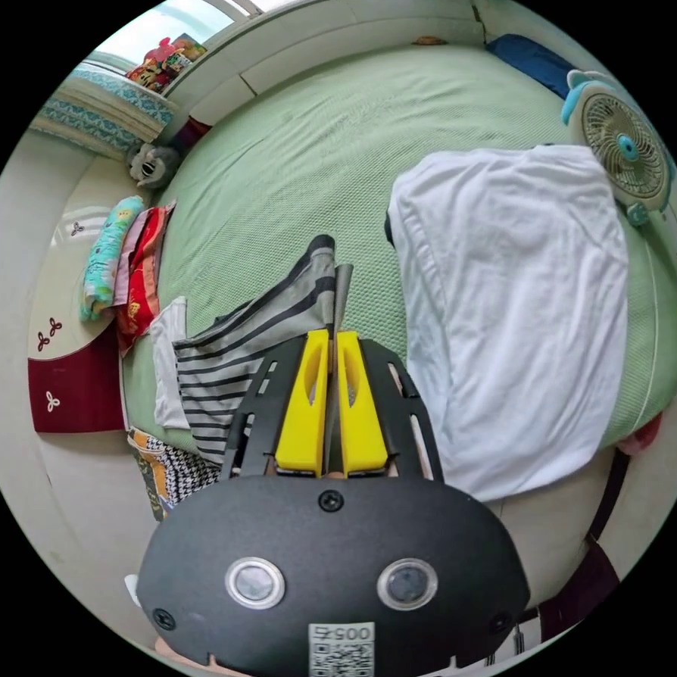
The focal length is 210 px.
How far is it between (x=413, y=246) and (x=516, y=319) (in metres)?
0.113

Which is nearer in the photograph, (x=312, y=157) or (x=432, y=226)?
(x=432, y=226)

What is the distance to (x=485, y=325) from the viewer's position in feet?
0.504

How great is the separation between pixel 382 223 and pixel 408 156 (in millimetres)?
171

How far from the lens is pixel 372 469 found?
2.36 inches

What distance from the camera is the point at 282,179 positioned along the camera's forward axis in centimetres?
42.2

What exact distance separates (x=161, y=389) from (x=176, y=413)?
109 millimetres

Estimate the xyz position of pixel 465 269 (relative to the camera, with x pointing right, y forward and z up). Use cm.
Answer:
(10.8, 15.7, 6.0)

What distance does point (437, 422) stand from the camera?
0.171 m

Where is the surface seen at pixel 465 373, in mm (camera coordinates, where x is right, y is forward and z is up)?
(107, 158, -29)

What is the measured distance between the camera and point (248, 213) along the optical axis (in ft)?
1.473

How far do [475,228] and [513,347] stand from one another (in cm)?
10.7

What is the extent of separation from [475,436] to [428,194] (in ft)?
0.729

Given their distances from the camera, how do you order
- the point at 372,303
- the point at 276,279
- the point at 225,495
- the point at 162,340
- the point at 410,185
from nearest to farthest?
the point at 225,495
the point at 410,185
the point at 372,303
the point at 276,279
the point at 162,340

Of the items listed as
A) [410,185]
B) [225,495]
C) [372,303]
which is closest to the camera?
[225,495]

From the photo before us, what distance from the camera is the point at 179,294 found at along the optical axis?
54.6cm

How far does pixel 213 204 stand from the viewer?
534 millimetres

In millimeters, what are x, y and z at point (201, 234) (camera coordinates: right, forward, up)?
(-424, 533, 325)

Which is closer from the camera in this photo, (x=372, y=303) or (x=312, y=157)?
(x=372, y=303)

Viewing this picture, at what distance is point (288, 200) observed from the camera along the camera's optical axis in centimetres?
40.2

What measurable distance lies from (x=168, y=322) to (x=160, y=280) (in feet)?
0.865

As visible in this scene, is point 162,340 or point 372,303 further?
point 162,340

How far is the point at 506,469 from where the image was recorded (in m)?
0.139
